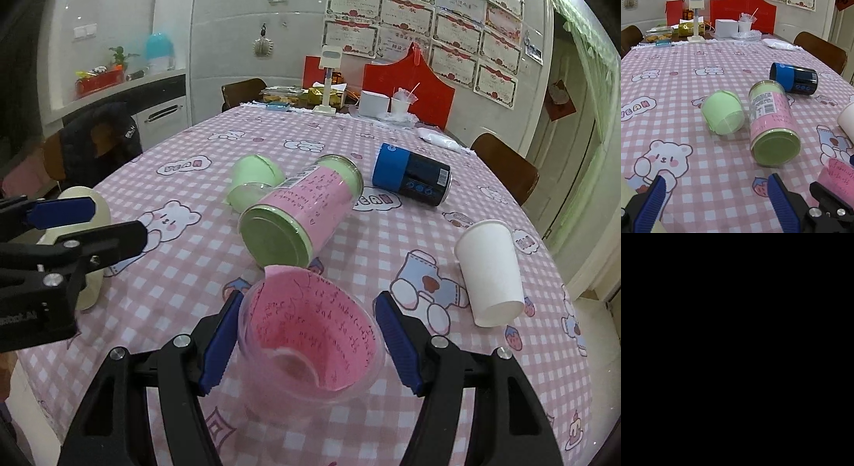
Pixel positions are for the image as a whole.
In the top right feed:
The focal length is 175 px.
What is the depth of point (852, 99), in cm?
40.9
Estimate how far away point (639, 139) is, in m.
0.263
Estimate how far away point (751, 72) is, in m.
0.466
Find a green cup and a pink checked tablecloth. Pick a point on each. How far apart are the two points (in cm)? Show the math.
Green cup: pixel (722, 112), depth ≈ 24.5 cm
Pink checked tablecloth: pixel (685, 101), depth ≈ 34.4 cm
Difference in the image plane ≈ 7.8 cm
Depth difference = 34.4 - 24.5 = 9.9 cm
Straight-line distance = sqrt(difference in the image plane^2 + depth difference^2) = sqrt(7.8^2 + 9.9^2) = 12.6 cm
